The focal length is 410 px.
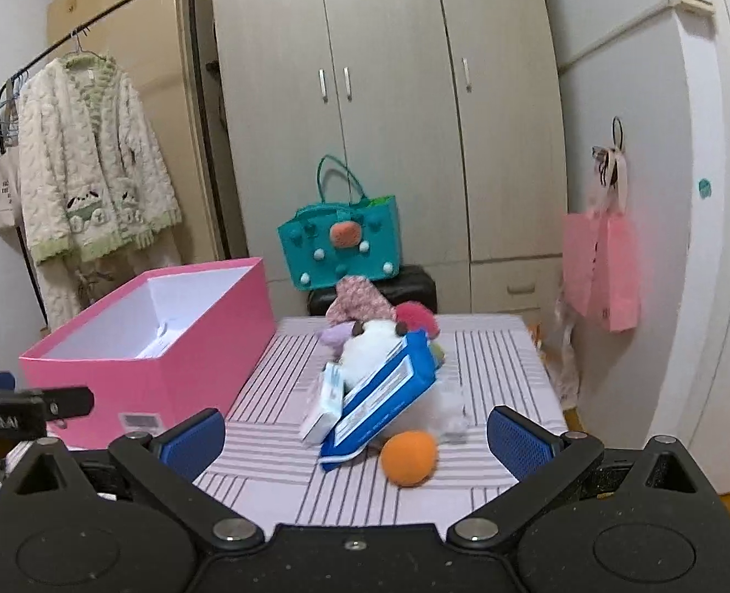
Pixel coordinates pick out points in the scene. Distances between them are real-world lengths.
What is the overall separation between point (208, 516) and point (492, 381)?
1.238ft

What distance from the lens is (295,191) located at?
1.184 meters

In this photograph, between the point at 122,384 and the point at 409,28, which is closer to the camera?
the point at 122,384

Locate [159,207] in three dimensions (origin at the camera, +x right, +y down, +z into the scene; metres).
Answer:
(-0.645, -0.288, 1.160)

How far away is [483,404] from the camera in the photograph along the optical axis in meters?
0.362

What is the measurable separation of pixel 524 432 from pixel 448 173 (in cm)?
114.0

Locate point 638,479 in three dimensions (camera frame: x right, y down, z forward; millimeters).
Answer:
(60, 39, 68)

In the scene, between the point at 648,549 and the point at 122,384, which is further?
the point at 122,384

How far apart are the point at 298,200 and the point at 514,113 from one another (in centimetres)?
70.4

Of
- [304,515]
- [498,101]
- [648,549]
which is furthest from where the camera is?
[498,101]

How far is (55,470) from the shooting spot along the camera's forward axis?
0.227 ft

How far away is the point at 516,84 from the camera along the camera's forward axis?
3.449 feet

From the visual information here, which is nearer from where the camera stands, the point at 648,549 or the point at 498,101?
the point at 648,549

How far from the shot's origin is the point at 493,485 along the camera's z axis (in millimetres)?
266

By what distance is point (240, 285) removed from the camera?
44.9cm

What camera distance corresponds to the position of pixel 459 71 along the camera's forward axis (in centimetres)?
104.7

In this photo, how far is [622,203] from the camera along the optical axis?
798 millimetres

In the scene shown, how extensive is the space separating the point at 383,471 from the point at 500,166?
1079 millimetres

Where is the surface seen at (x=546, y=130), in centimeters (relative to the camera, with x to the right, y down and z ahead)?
(55.8, -51.3, 109.6)

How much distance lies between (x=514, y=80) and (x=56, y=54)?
1466 millimetres

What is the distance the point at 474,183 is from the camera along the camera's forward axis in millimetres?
1166

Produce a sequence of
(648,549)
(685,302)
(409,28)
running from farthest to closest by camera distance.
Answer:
(409,28) → (685,302) → (648,549)
